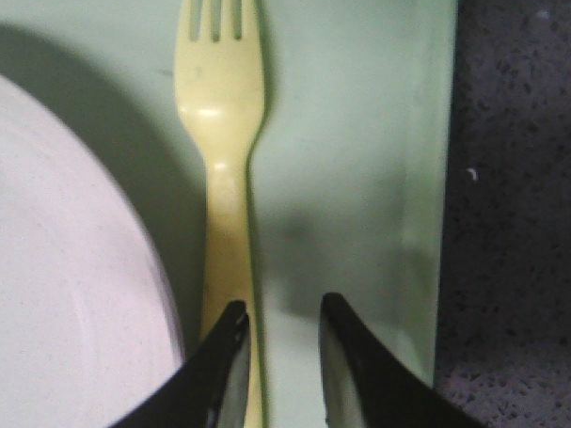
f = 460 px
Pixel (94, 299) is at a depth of 6.0 inches.
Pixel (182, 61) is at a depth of 5.3 inches.
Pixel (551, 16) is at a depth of 5.1 inches.
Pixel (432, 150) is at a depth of 5.1 inches.
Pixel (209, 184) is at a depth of 5.6 inches.
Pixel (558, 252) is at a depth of 5.3 inches.
